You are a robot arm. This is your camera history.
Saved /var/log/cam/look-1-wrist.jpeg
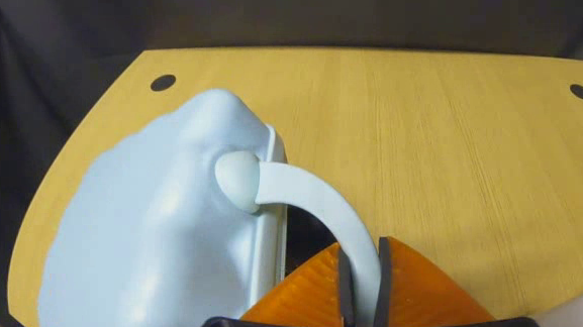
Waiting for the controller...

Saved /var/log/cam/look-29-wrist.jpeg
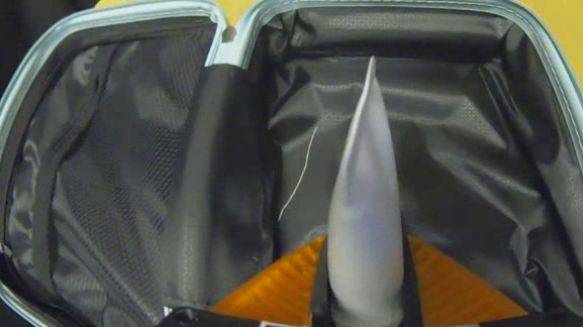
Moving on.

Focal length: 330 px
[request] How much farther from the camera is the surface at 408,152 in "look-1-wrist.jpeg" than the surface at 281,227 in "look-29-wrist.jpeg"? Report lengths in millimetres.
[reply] 209 mm.
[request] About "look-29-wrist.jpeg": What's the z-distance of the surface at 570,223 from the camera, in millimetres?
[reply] 144 mm.
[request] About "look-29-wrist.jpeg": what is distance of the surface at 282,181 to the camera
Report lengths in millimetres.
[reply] 234 mm.
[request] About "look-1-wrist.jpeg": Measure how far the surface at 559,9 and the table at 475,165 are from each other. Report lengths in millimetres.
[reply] 437 mm.
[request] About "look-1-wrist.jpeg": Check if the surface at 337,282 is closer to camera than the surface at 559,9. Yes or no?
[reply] Yes.
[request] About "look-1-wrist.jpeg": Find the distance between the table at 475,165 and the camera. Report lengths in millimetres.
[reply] 396 mm.
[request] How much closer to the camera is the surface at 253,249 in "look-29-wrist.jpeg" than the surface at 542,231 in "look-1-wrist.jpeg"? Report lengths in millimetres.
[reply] 120 mm.
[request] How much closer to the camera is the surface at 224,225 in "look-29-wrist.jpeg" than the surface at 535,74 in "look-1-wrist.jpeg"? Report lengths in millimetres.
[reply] 322 mm.
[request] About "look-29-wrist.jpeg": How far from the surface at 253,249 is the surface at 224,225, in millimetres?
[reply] 30 mm.
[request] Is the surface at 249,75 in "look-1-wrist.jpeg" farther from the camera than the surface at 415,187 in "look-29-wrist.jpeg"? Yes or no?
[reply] Yes.
